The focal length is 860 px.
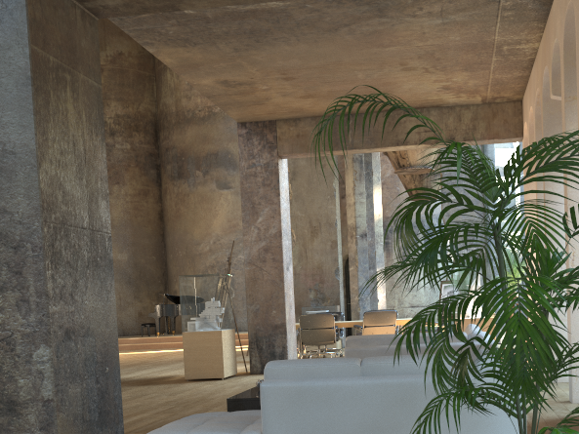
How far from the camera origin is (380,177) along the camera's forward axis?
2410cm

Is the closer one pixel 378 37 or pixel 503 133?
pixel 378 37

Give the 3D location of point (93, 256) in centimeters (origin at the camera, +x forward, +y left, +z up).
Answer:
(644, 144, -29)

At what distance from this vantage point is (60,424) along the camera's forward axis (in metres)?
5.63

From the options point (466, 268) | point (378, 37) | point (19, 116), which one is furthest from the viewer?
point (378, 37)

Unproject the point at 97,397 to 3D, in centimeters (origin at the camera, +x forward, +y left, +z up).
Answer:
(624, 141, -131)

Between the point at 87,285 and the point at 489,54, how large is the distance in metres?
6.07

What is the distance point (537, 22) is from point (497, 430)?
20.4 ft

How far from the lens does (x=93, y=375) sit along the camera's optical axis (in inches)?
245

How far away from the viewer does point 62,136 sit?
616 cm

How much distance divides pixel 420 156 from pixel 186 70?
7711 millimetres

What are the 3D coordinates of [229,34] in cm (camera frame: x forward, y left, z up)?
(939, 60, 185)

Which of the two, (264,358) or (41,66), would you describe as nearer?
(41,66)

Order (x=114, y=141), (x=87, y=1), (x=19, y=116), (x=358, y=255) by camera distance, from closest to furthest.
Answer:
(x=19, y=116) → (x=87, y=1) → (x=358, y=255) → (x=114, y=141)

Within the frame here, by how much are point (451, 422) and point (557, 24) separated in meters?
5.37

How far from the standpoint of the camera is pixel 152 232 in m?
29.3

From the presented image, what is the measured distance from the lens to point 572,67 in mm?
7941

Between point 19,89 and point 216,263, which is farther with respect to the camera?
point 216,263

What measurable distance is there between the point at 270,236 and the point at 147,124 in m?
17.3

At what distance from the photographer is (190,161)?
91.9 ft

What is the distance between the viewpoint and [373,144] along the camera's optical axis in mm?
13140

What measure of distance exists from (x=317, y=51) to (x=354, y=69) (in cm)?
93

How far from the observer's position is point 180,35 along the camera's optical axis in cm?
938
